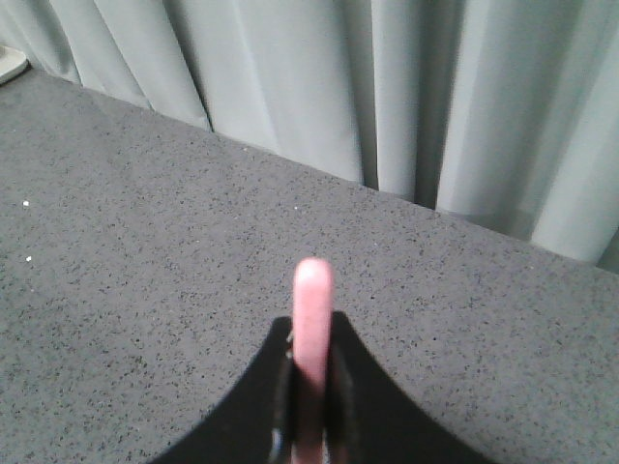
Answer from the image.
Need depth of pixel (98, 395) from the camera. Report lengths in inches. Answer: 13.6in
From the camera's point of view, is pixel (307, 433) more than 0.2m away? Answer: no
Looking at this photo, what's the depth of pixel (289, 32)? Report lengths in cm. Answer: 38.2cm
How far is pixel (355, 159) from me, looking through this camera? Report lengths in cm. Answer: 46.2cm
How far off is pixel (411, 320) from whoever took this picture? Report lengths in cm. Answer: 36.4cm
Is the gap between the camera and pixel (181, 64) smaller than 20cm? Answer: no
